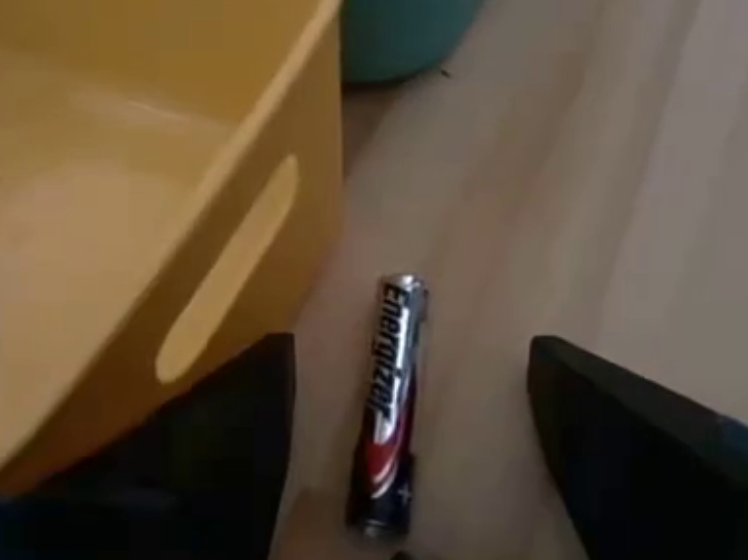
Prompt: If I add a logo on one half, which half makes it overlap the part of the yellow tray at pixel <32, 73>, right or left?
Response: left

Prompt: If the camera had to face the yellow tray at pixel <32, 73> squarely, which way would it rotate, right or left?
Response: left

